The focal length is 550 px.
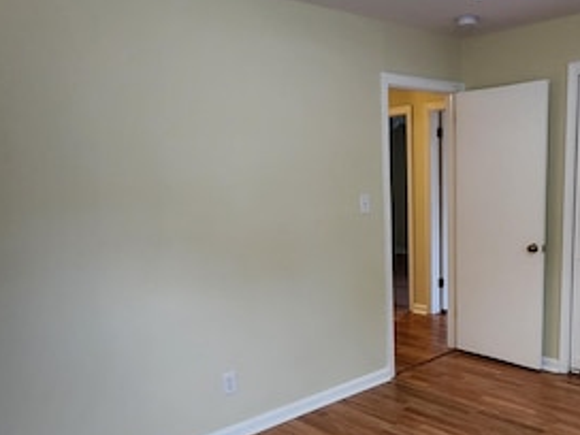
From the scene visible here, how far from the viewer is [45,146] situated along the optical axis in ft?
8.20

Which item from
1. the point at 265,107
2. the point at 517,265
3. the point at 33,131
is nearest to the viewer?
the point at 33,131

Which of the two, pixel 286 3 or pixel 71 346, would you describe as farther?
pixel 286 3

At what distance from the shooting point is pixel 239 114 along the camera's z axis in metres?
3.00

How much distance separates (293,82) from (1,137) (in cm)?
143

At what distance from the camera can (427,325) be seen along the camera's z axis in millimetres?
5078

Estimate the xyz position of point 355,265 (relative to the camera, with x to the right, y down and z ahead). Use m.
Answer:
(0.44, 0.32, 3.46)

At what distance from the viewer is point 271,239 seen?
10.2ft

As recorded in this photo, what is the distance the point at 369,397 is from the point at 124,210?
187cm

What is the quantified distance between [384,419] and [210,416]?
3.24 feet

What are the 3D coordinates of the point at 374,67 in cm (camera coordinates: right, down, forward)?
(57, -92, 353)

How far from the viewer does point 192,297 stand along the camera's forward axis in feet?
9.37

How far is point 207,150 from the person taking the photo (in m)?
2.90

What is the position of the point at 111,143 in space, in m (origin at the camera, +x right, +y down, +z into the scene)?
(-0.73, -0.29, 2.65)

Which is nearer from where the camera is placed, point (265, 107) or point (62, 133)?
point (62, 133)

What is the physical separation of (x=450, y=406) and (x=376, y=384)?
0.60 metres

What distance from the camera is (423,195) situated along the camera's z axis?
17.8 ft

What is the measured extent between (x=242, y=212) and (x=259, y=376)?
3.03 feet

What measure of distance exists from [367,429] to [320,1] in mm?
2392

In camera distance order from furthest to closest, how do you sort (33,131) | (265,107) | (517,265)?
(517,265), (265,107), (33,131)

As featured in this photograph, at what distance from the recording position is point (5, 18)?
2.45 meters

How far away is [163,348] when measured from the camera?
2.78 metres
